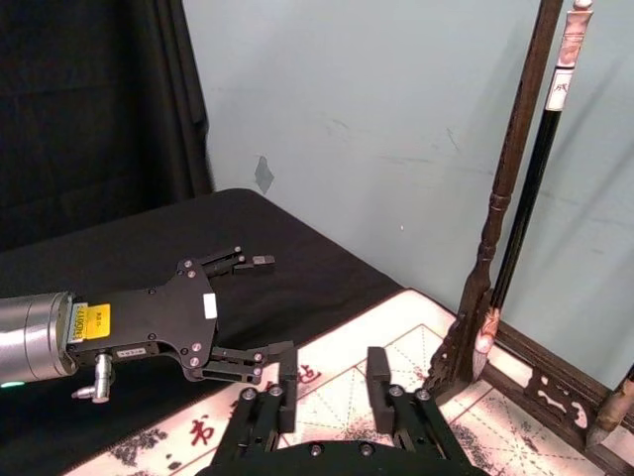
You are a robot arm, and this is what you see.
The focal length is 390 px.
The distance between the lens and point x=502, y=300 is 27 cm.
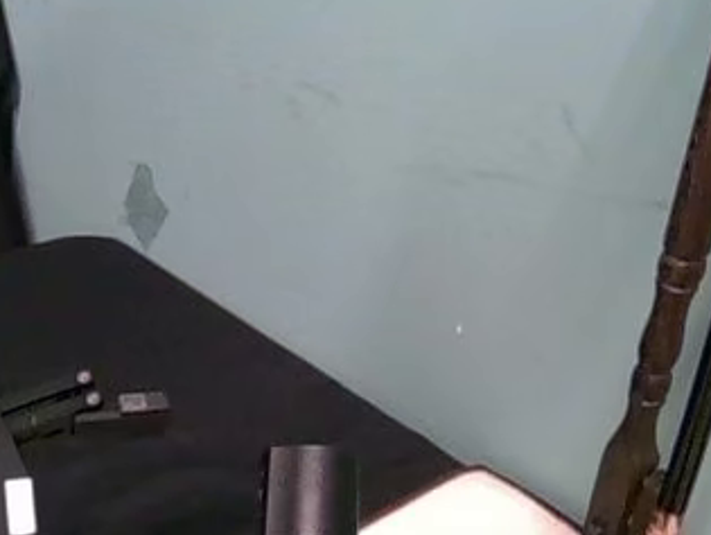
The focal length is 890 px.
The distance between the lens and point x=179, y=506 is 47 cm.
